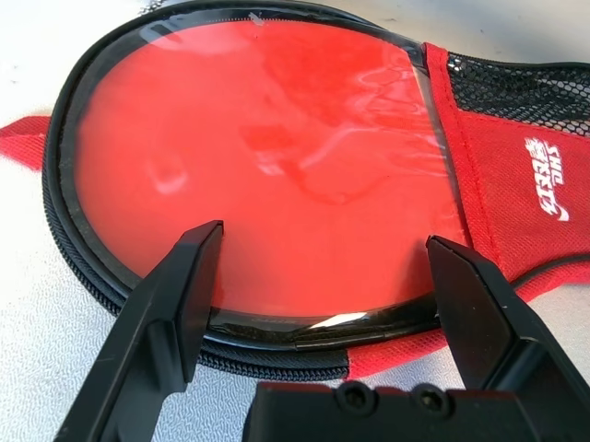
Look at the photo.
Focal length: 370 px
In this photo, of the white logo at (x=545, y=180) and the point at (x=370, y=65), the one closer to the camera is the white logo at (x=545, y=180).
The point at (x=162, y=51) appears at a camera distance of one hundred seventy-one millimetres.
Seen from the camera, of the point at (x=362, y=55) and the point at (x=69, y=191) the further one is the point at (x=362, y=55).
